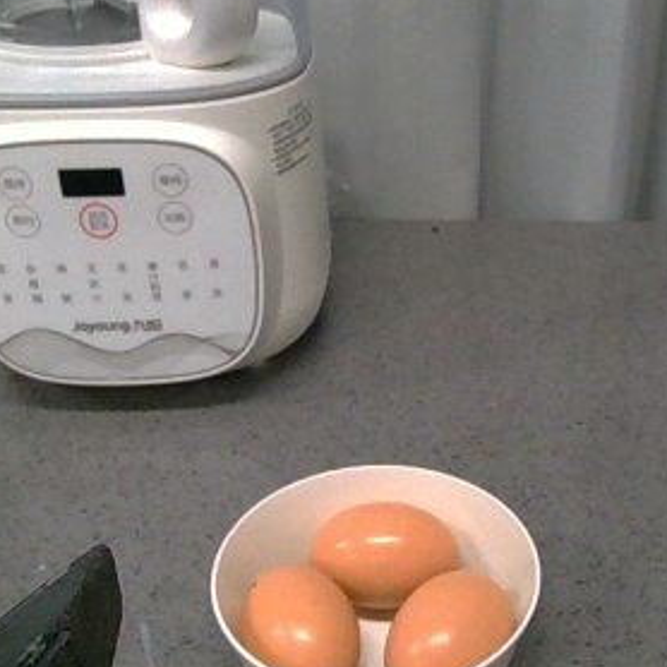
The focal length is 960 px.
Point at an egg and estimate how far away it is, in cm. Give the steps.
Pixel: (452, 622)
Edges: (386, 656), (508, 595)
Apparent size = sqrt((508 - 386)**2 + (656 - 595)**2) = 136 px
Actual size ~ 4.9 cm
Depth = focal length * actual size / apparent size = 960 * 4.9 / 136 = 34.6 cm
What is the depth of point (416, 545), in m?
0.37
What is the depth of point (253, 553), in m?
0.37
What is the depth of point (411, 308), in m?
0.62
